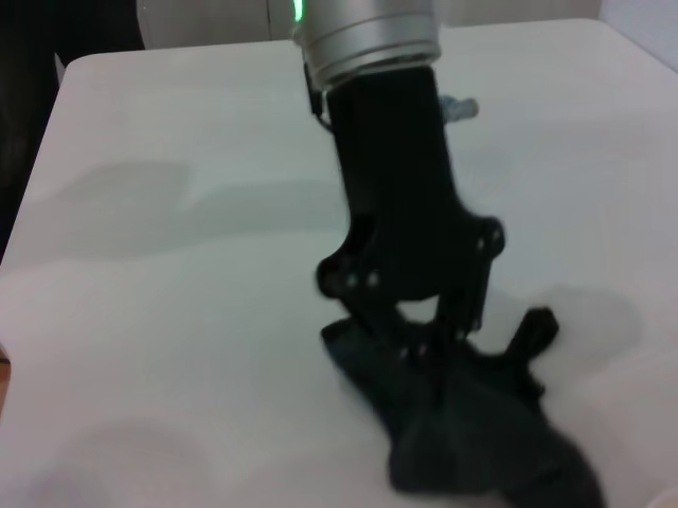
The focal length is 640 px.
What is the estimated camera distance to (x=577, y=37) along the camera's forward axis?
2.279 feet

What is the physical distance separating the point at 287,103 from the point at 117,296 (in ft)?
0.874

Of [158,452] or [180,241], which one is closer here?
[158,452]

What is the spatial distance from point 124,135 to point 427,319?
31.0 cm

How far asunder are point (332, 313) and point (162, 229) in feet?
0.463

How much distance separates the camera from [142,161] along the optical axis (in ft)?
1.642

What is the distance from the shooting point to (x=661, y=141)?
532 millimetres

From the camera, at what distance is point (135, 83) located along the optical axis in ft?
1.979

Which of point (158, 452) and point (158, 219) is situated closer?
point (158, 452)

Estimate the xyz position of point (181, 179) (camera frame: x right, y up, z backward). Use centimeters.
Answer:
(-12.3, 5.7, -48.1)

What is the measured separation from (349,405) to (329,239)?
0.136m

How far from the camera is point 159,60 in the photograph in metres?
0.642

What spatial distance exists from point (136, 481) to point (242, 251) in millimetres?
165

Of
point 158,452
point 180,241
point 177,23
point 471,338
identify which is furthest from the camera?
point 177,23

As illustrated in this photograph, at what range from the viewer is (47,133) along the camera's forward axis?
0.531m

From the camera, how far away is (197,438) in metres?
0.309

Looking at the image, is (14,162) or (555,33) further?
(14,162)

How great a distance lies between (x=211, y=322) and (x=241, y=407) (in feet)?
0.211

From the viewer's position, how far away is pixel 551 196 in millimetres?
468

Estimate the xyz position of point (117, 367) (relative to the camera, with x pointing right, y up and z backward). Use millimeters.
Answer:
(-121, -59, -342)

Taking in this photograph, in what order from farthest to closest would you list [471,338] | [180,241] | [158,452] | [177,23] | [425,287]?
1. [177,23]
2. [180,241]
3. [471,338]
4. [158,452]
5. [425,287]

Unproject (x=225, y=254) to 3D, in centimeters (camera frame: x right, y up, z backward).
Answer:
(-7.8, 0.1, -41.5)

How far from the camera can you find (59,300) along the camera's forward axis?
38.1cm
